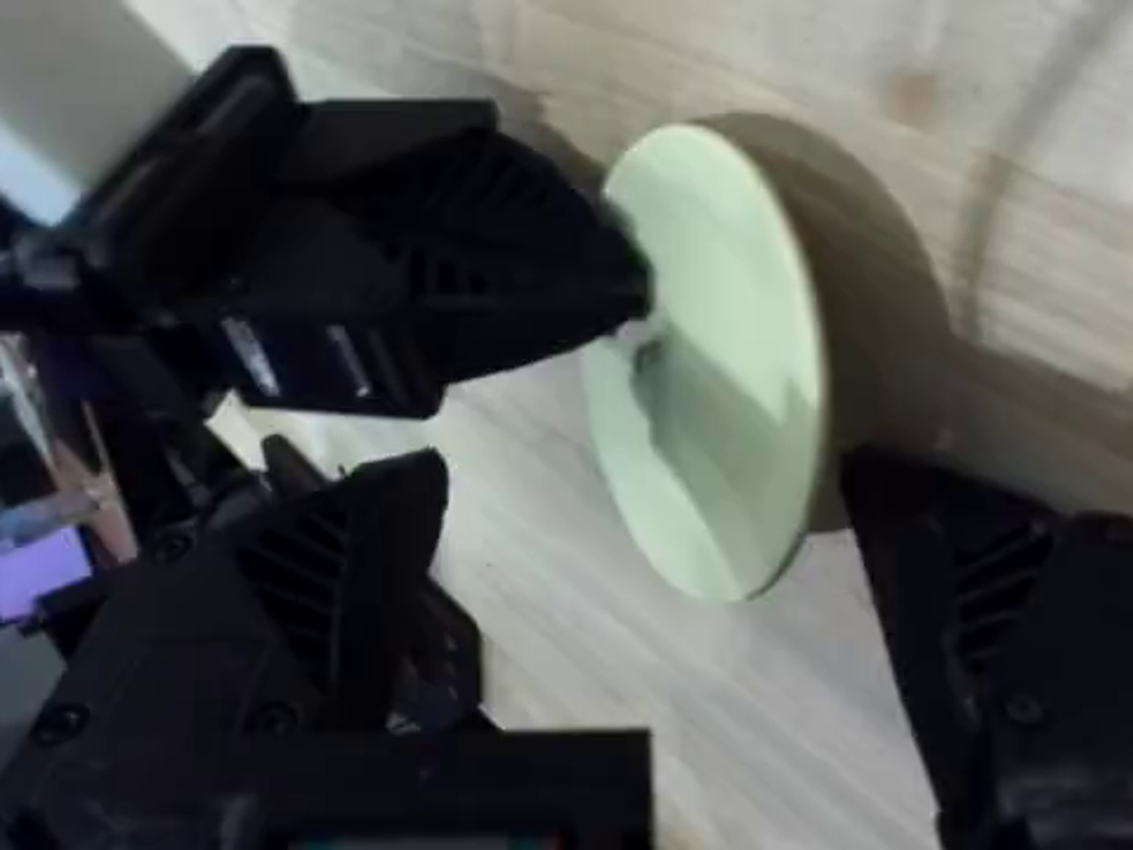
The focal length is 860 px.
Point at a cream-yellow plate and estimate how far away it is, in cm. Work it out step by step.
Pixel: (709, 376)
Edge pixels: (705, 128), (705, 596)
Apparent span = 596 - 128 = 468 px
Physical span ≈ 11.0 cm
Depth = focal length × physical span / apparent span = 860 × 11.0 / 468 = 20.2 cm
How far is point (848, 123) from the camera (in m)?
0.181
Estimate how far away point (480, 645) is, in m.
0.428
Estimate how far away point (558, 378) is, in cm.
29.2
